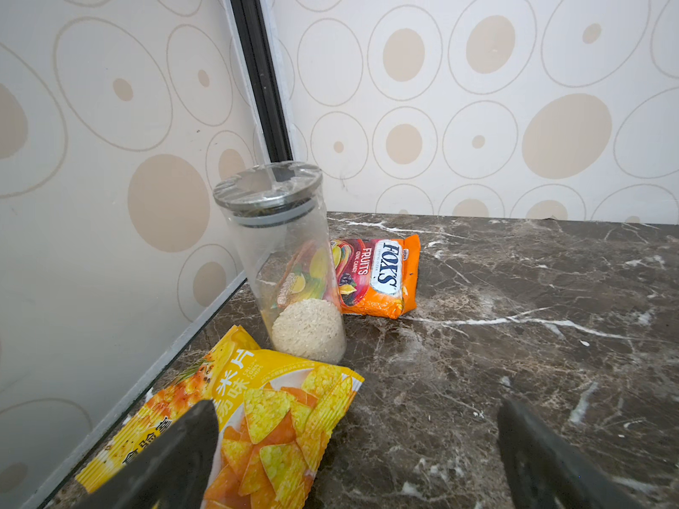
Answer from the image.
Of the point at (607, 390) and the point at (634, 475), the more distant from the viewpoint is the point at (607, 390).
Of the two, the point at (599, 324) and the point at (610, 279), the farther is the point at (610, 279).
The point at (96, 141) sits 11 inches from the camera.
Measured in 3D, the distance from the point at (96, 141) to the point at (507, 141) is 19 inches.
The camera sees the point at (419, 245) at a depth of 14 inches.
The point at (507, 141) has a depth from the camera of 16 inches.
